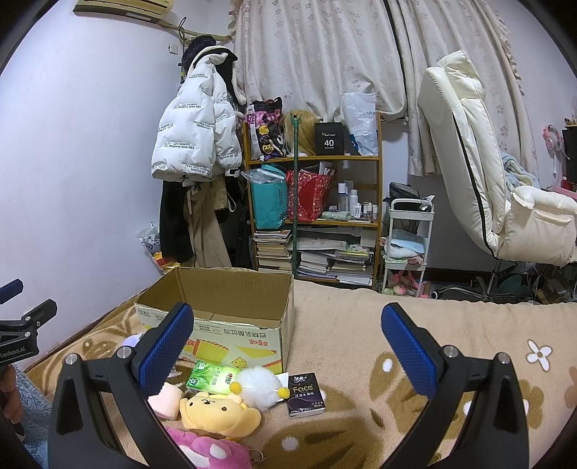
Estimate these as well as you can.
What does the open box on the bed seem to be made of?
It seems to be made of cardboard.

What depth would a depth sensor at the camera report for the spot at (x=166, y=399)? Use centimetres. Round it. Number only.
21

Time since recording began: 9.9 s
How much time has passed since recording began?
9.9 s have passed since recording began.

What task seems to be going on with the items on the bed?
Sorting items by a box

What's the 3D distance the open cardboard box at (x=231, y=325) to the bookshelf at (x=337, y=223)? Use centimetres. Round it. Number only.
92

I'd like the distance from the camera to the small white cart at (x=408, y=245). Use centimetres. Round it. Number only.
91

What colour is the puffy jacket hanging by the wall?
The puffy jacket is white.

